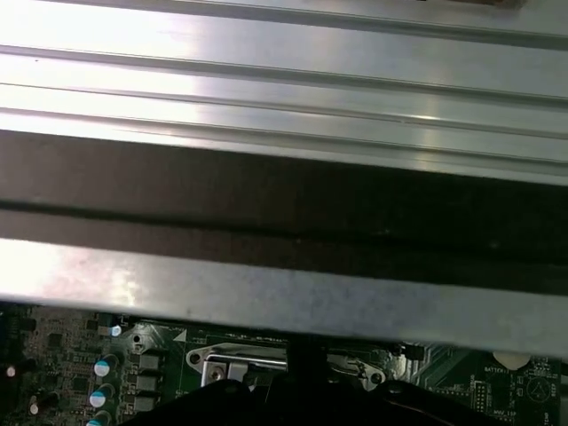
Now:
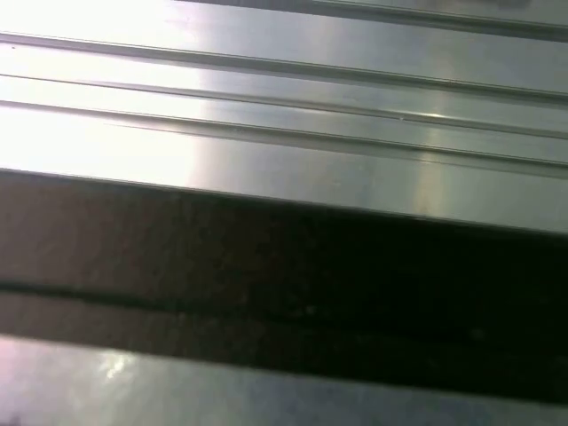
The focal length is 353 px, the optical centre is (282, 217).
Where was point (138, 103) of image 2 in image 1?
[149, 110]
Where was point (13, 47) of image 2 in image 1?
[36, 60]
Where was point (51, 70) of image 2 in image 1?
[67, 80]
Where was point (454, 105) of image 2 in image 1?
[448, 108]
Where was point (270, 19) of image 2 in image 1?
[273, 30]
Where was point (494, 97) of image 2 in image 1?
[486, 100]
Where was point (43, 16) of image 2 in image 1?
[61, 30]
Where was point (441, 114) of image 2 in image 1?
[436, 117]
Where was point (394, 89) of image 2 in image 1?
[391, 94]
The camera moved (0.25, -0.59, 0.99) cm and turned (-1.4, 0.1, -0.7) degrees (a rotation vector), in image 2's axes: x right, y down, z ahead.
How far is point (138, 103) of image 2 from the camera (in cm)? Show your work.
Match in image 1: (149, 110)
Lens distortion: small
Without the rotation = (149, 110) rotated by (1.4, -0.1, 0.7) degrees = (149, 99)
Disparity in x = 149 - 138 = 11 px
Pixels from centre = 149 - 282 = -133 px
Depth = (focal length · move right - pixels from centre · move ahead) / disparity = (353 · 0.25 - (-133) · 0.99) / 11 = (88.25 - (-131.67)) / 11 = 219.92 / 11 = 20.0 cm
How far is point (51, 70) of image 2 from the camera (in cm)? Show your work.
Match in image 1: (67, 80)
Lens distortion: small
Without the rotation = (67, 80) rotated by (1.4, -0.1, 0.7) degrees = (66, 67)
Disparity in x = 66 - 51 = 15 px
Pixels from centre = 66 - 282 = -216 px
Depth = (focal length · move right - pixels from centre · move ahead) / disparity = (353 · 0.25 - (-216) · 0.99) / 15 = (88.25 - (-213.84)) / 15 = 302.09 / 15 = 20.1 cm
